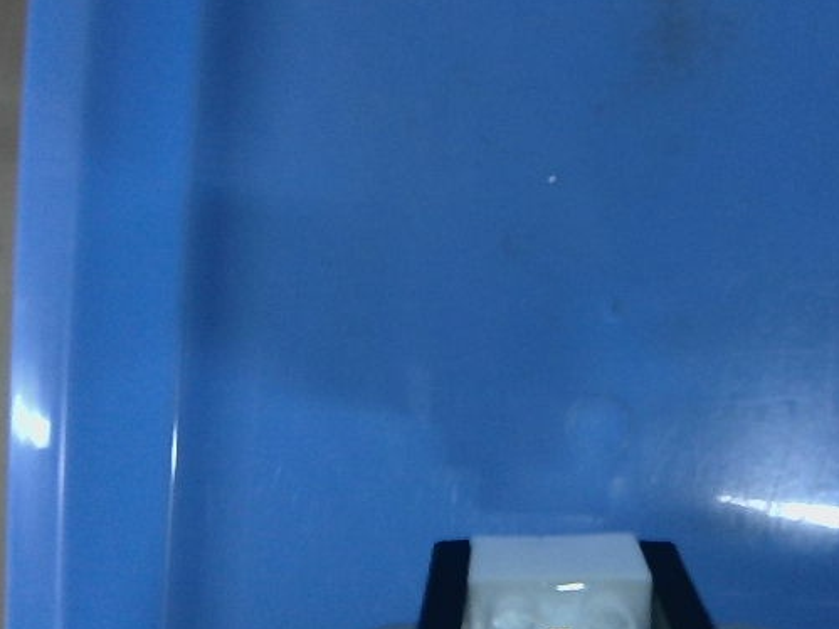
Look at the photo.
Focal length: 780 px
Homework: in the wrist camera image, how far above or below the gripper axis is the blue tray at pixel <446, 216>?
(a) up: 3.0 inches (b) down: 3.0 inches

(a) up: 3.0 inches

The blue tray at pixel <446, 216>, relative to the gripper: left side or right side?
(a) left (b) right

(a) left

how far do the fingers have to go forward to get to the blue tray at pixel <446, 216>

0.7 inches.

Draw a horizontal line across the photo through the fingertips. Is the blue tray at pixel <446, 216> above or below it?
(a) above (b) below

(a) above

